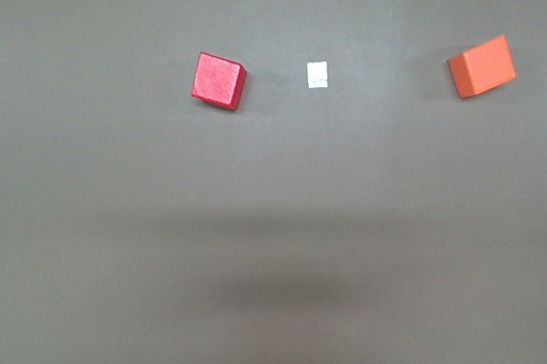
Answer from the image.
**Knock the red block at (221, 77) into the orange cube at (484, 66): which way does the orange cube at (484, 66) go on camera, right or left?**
Right.

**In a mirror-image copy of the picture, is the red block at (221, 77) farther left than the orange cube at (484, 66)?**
No.

